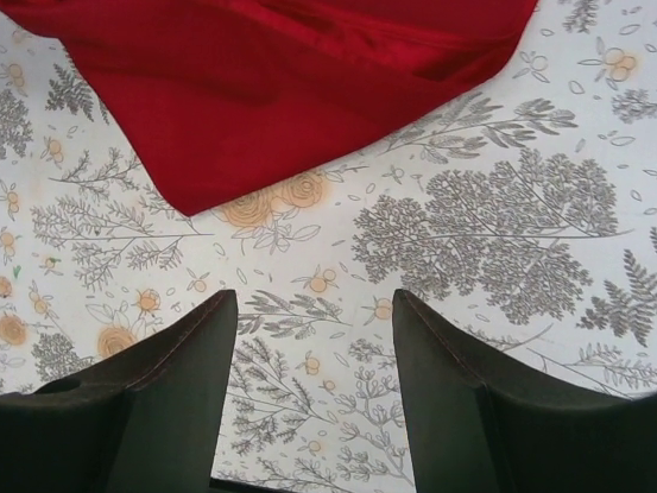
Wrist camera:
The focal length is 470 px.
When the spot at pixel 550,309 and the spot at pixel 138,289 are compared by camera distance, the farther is the spot at pixel 138,289.
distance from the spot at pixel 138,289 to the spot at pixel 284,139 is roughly 16.5cm
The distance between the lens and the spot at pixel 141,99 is 30.2cm.
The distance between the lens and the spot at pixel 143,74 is 29.2cm.
